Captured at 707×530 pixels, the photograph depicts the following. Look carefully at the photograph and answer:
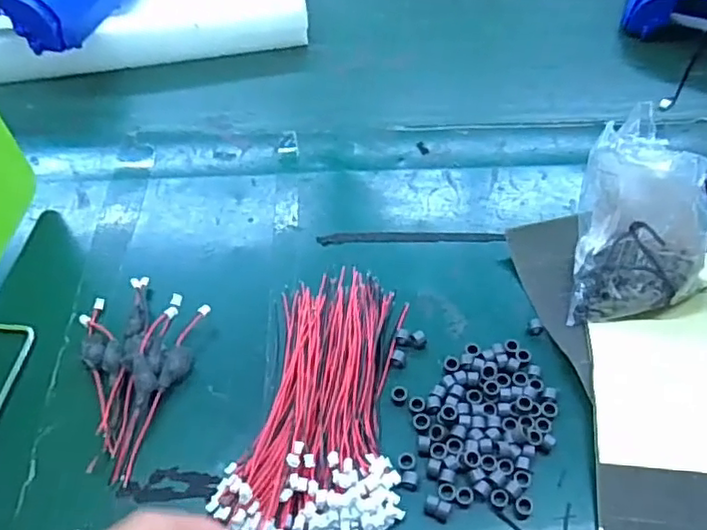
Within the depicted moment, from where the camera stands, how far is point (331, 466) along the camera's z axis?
34.3cm

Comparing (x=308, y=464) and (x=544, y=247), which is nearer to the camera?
(x=308, y=464)

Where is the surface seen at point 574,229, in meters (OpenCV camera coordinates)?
(0.163, -0.026, 0.443)

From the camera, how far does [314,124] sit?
558 mm

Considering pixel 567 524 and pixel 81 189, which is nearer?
pixel 567 524

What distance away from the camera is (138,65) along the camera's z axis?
0.611 m

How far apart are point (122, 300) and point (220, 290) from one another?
0.222ft

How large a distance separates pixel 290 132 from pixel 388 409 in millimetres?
272

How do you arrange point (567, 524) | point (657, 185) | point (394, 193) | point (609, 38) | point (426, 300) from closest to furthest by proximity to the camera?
1. point (567, 524)
2. point (657, 185)
3. point (426, 300)
4. point (394, 193)
5. point (609, 38)

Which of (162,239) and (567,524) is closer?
(567,524)

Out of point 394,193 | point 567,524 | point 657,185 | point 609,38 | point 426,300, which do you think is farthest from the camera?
point 609,38

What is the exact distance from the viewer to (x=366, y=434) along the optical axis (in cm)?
36.5

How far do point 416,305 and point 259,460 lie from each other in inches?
5.94

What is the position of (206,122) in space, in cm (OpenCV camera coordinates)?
(-12.8, -12.5, 56.3)

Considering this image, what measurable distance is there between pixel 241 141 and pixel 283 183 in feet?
0.206

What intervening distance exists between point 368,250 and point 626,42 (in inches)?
14.54

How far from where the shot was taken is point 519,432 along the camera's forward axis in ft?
1.190

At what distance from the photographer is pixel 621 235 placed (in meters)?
0.393

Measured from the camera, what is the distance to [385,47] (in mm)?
627

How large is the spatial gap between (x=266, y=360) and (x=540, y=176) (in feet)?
0.880

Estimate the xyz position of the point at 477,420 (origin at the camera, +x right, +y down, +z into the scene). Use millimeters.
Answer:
(76, 95, 371)

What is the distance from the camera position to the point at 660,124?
0.530m

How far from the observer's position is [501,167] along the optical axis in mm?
512
